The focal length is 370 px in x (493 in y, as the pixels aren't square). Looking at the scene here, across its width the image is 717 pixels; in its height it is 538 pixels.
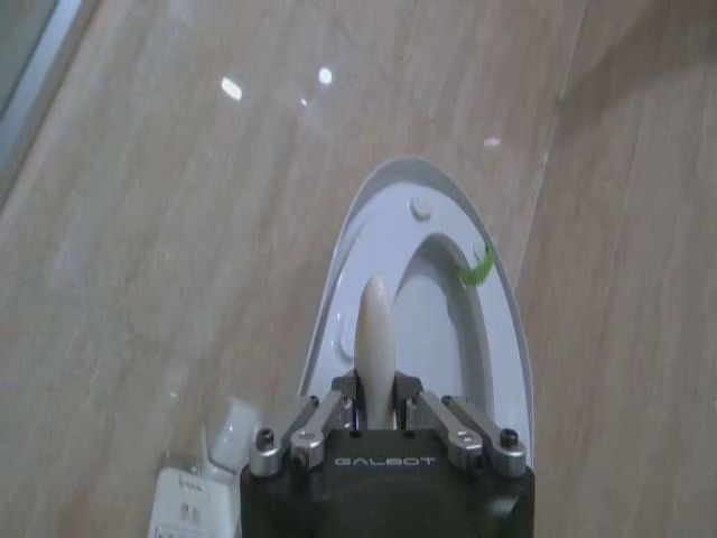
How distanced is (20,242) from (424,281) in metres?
0.607

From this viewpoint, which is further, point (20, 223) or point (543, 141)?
point (543, 141)

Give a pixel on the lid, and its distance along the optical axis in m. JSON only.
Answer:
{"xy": [387, 189], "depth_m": 0.545}

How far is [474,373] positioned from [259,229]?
43.2 cm

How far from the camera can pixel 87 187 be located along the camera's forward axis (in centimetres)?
57.2

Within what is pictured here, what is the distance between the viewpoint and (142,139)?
2.008 feet

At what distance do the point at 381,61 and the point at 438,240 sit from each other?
17.20 inches

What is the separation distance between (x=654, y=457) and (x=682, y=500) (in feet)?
0.202

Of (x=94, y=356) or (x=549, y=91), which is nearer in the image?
(x=94, y=356)

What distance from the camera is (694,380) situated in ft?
2.147

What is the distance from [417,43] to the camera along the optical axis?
34.95 inches

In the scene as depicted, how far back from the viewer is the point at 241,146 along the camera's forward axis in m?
0.688

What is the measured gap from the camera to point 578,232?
3.158 feet

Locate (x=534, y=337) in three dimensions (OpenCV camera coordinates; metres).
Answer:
(0.464, 0.133, 0.957)

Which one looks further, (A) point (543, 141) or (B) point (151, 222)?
(A) point (543, 141)

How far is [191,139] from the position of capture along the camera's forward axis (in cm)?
64.8

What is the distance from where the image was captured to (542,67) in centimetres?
110.7

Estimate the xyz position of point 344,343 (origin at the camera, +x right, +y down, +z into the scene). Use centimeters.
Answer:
(-1.8, 6.1, 40.9)
